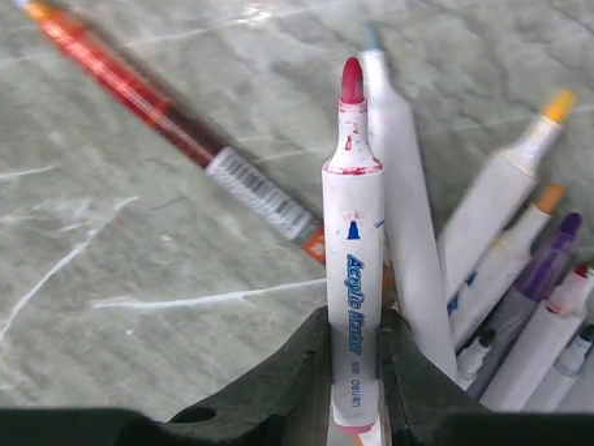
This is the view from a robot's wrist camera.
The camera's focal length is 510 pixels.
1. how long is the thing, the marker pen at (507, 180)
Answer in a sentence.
It measures roughly 5.5 centimetres.
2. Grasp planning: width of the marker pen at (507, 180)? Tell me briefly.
1.3 centimetres, roughly.
